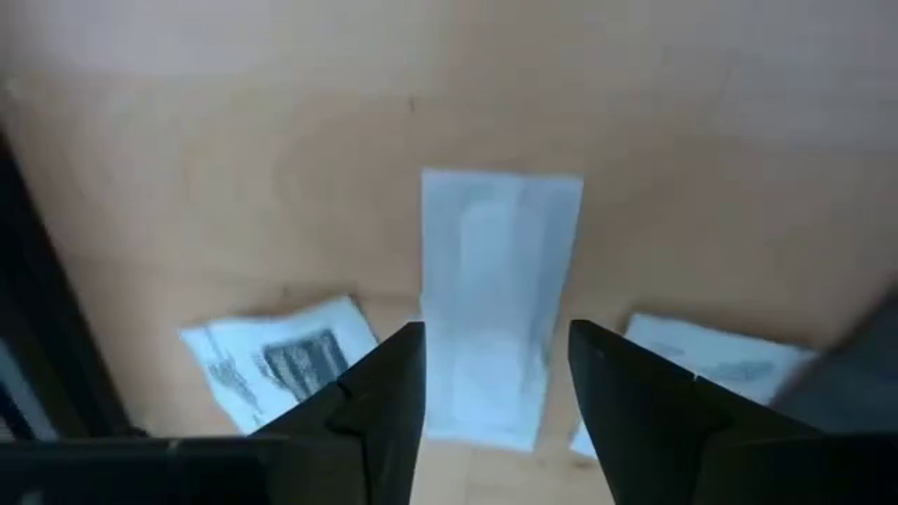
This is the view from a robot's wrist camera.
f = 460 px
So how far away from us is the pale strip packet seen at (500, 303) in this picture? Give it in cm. Around 11.4 cm.
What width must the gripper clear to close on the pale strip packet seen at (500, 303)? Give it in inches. Around 1.4 in.
